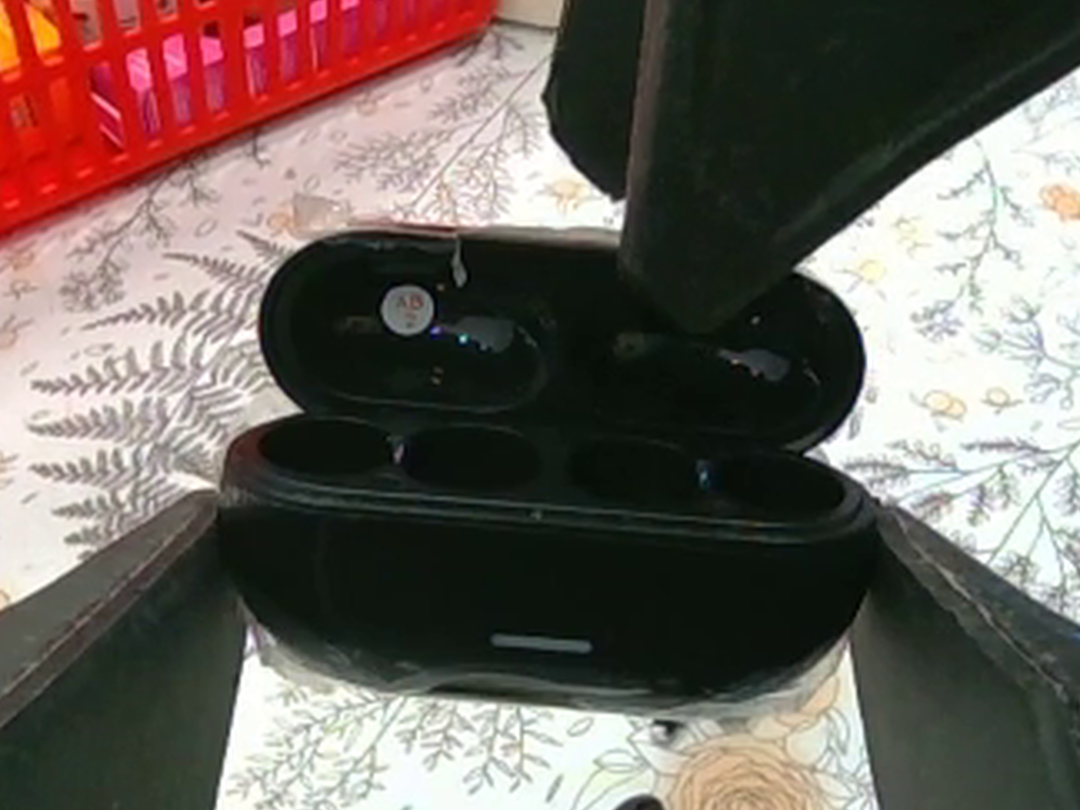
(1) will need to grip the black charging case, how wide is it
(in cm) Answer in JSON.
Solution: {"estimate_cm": 6}
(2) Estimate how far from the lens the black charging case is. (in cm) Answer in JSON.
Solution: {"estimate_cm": 13}
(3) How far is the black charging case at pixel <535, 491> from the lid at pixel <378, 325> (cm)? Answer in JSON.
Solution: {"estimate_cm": 3}
